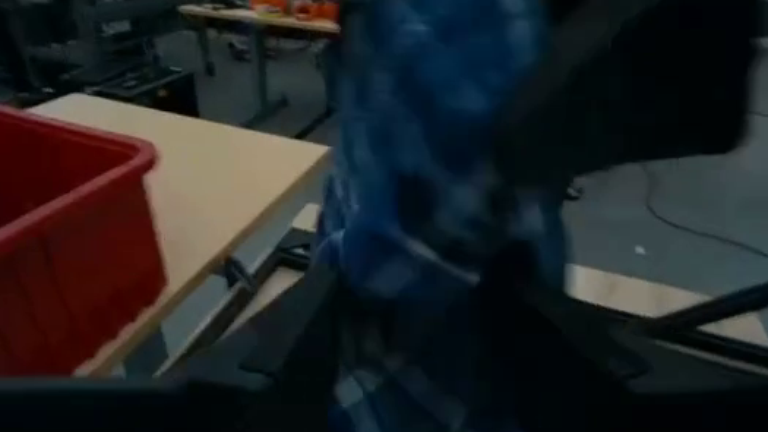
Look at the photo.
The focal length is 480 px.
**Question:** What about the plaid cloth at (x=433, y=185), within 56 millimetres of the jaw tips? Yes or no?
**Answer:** Yes.

